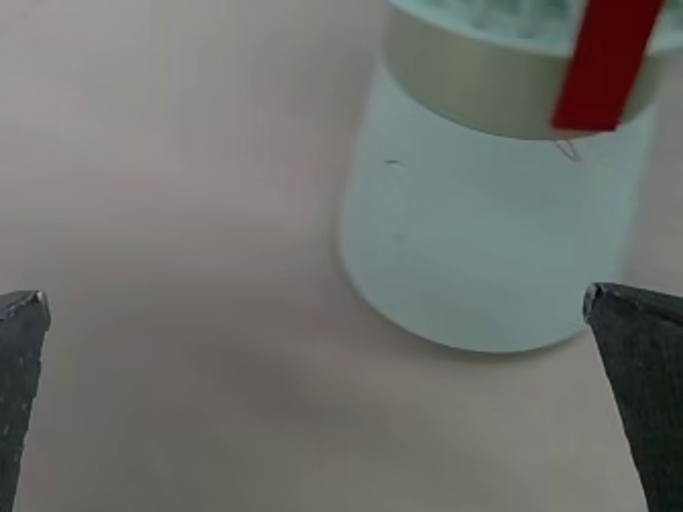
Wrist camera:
Question: Distance between the surface at (21,356) and the surface at (271,348) please
(A) 2.8 inches
(B) 14.5 inches
(C) 8.4 inches
(D) 4.8 inches
Answer: (D)

Question: Given the surface at (246,287) and the surface at (21,356), return the one farther from the camera.
(A) the surface at (21,356)
(B) the surface at (246,287)
Answer: (B)

Question: Next: the surface at (462,122) or the surface at (29,47), which is closer to the camera?
(A) the surface at (29,47)
(B) the surface at (462,122)
Answer: (B)

